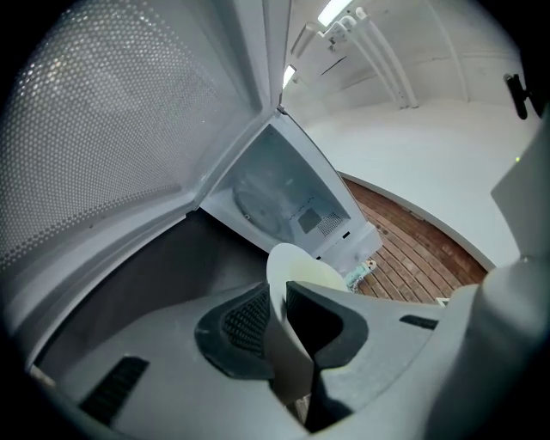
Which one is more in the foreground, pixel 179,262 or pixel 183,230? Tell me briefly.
I'd say pixel 179,262.
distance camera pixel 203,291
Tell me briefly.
It's roughly 14.7 cm from the lens.
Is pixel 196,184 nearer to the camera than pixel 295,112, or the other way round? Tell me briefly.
Pixel 196,184 is closer to the camera.
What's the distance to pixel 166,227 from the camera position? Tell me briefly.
Maybe 15.0 cm.
